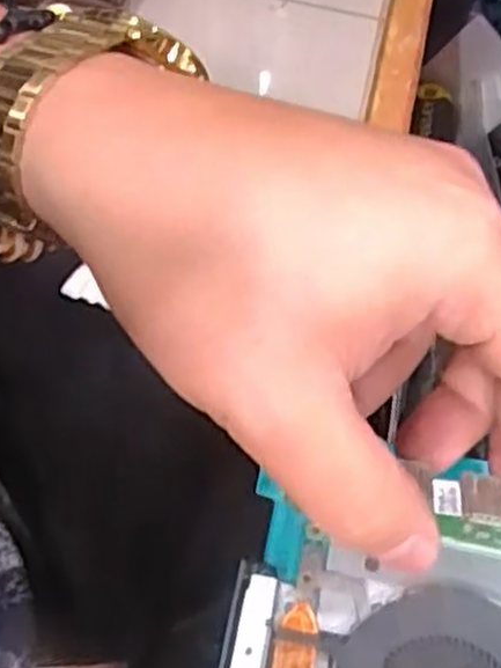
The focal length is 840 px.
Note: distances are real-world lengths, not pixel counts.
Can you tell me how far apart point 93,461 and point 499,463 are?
0.824ft

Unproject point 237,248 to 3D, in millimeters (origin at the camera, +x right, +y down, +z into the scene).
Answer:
(-3, -18, 176)

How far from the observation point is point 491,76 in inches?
17.47

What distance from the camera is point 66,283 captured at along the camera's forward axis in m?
0.467

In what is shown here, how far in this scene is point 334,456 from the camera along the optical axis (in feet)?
0.628

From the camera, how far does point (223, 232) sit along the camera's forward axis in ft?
0.576

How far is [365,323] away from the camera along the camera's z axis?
18.4 centimetres

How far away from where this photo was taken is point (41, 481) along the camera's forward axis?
438mm

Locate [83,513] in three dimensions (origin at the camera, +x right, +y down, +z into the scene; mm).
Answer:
(-82, 86, 440)

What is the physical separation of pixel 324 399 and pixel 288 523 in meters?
0.085

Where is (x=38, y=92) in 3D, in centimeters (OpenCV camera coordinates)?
(-5.0, -5.8, 19.4)

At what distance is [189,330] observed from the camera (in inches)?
7.14

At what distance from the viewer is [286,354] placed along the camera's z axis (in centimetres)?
18.2

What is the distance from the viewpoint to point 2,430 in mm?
433
